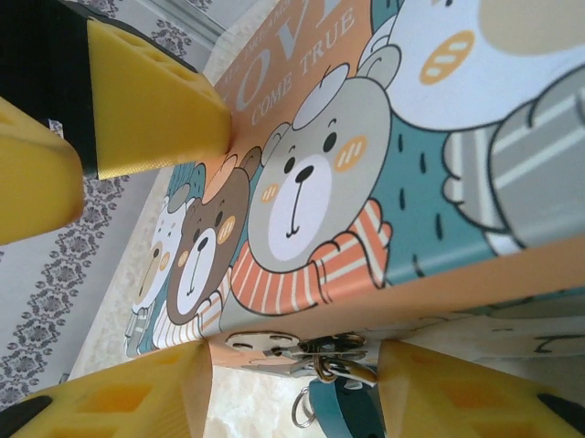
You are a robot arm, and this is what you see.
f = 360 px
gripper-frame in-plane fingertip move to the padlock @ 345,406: right: 1.6 cm, down: 2.8 cm
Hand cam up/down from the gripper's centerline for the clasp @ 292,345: up
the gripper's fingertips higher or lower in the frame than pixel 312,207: lower
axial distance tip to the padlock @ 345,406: 0.7 cm
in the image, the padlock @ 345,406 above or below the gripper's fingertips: below
